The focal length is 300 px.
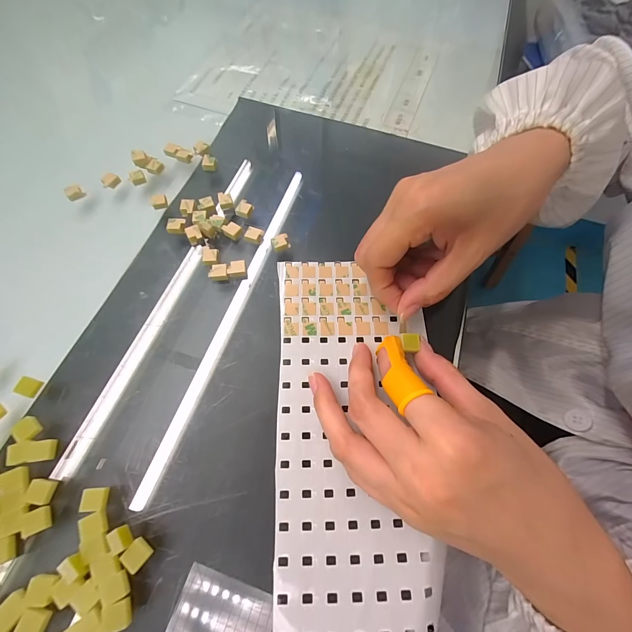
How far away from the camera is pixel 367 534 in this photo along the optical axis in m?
0.155

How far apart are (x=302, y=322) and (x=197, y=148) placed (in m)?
0.183

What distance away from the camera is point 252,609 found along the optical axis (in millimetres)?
1903

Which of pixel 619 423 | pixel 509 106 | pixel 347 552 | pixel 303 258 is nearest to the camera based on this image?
pixel 347 552

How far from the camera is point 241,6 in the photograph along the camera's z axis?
73.5 centimetres

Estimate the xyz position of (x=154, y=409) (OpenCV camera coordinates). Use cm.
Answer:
(-47.5, 27.4, 88.4)

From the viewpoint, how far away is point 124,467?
805 millimetres

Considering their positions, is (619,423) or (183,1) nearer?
(619,423)

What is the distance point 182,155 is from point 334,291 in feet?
0.581

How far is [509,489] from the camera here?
0.123 metres

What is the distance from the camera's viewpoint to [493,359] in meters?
0.348

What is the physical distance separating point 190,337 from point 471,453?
3.159ft

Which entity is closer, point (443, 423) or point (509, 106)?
point (443, 423)

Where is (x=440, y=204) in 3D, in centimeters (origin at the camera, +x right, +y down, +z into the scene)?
(6.2, -5.6, 15.0)

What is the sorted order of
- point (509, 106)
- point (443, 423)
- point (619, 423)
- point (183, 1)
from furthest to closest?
point (183, 1), point (619, 423), point (509, 106), point (443, 423)

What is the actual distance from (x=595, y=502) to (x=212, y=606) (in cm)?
242.2

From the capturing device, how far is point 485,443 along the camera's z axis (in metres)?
0.126

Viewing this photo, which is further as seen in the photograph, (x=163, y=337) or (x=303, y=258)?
(x=303, y=258)

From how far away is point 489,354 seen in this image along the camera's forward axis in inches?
13.93

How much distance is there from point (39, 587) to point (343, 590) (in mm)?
143

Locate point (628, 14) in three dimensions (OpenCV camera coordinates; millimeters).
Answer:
(562, -543, 542)

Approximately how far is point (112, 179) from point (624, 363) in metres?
0.421

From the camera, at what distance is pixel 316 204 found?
1.106 meters
